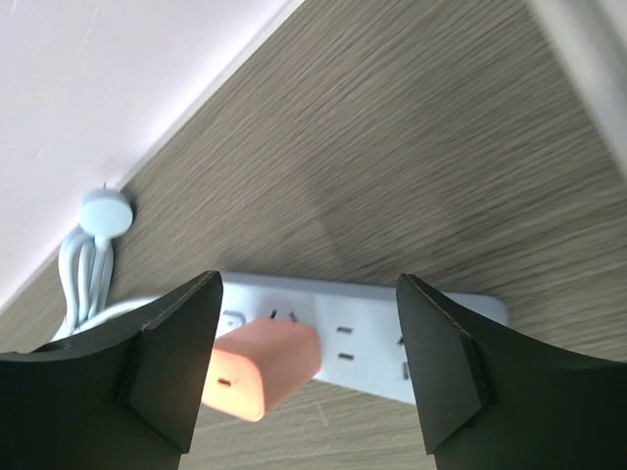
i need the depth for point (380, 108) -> 17.9 cm
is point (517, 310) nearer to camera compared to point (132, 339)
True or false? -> false
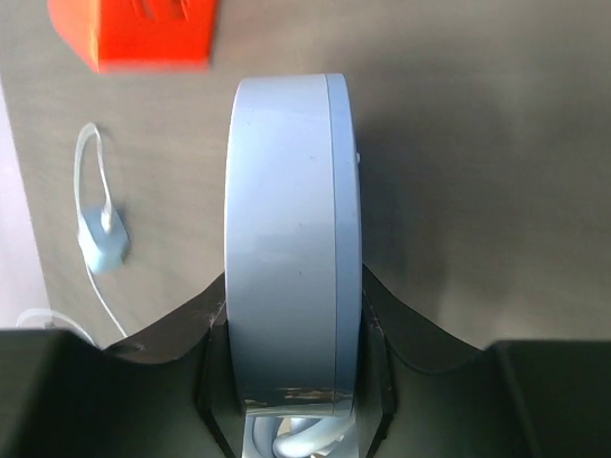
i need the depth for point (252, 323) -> 9.4 cm
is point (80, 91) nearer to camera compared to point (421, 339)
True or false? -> false
